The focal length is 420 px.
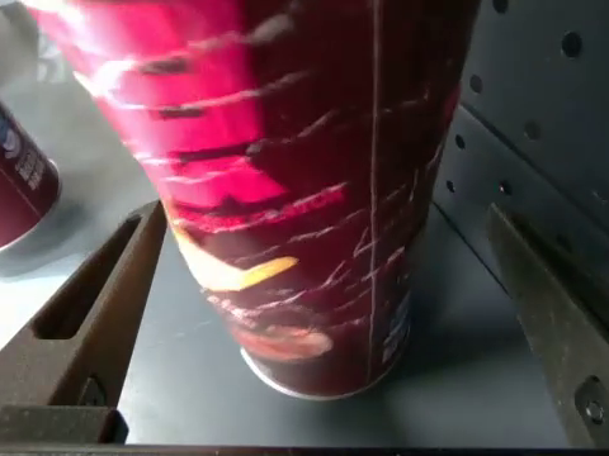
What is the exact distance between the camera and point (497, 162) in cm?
13.6

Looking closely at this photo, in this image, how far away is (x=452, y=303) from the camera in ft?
0.539

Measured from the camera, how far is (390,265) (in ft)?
0.309

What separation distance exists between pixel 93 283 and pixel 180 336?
91mm

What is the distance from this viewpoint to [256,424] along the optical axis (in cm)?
15.1

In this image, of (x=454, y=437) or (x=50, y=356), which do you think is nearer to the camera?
(x=50, y=356)

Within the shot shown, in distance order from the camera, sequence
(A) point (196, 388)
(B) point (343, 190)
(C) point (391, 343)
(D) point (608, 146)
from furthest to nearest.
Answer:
(A) point (196, 388) → (C) point (391, 343) → (D) point (608, 146) → (B) point (343, 190)

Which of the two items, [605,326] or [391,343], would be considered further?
[391,343]

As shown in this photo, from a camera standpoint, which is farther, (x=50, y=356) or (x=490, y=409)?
(x=490, y=409)

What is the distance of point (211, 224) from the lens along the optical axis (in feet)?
0.247

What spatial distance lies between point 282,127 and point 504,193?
106 mm

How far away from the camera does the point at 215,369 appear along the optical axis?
165 mm

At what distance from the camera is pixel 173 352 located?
0.561ft

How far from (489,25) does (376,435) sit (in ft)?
0.442

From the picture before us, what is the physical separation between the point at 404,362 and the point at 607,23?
11.9 cm

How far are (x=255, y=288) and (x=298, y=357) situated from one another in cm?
3.9

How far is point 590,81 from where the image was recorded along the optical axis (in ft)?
0.305

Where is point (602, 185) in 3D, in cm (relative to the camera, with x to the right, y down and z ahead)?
(7.2, -1.0, 10.1)

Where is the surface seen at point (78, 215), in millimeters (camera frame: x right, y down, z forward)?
(-118, -6, 213)

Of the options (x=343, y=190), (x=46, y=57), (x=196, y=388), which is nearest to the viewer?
(x=343, y=190)

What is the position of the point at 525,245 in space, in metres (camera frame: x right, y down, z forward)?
(0.053, 0.004, 0.100)

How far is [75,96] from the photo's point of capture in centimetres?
27.3

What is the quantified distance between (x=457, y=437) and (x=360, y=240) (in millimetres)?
98
